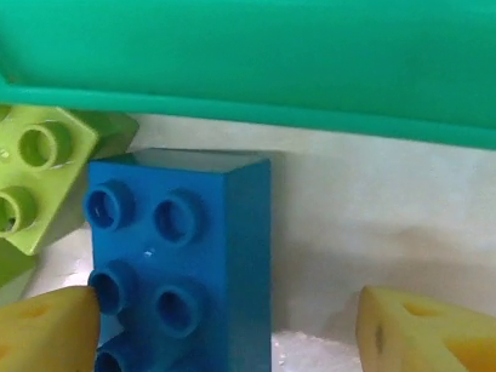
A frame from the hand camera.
Wiping the photo from its left edge toward its right edge, which gets reached sooner, the square lime brick at (11,161) or the blue brick at (178,218)?
a: the square lime brick
b: the blue brick
a
Would someone who claims the square lime brick at (11,161) lies left of the image centre be mistaken?
a: no
b: yes
a
